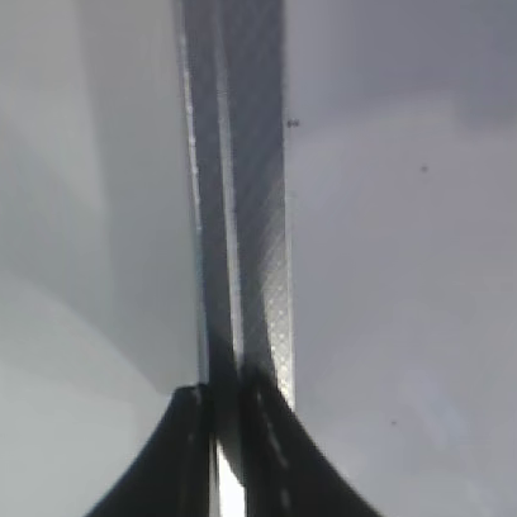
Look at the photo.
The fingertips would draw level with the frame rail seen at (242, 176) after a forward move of 2 cm.
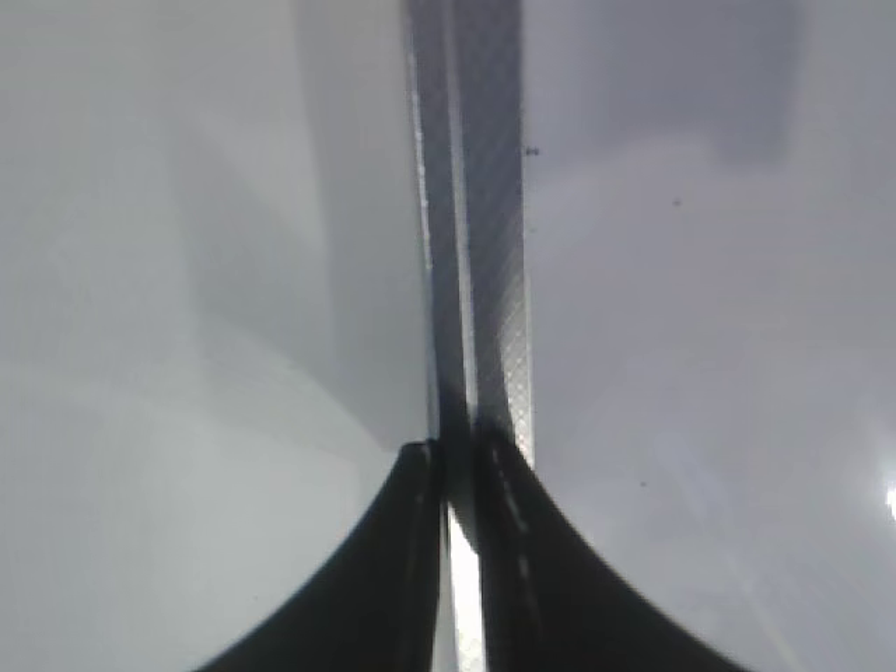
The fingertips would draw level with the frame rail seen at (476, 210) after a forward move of 2 cm.
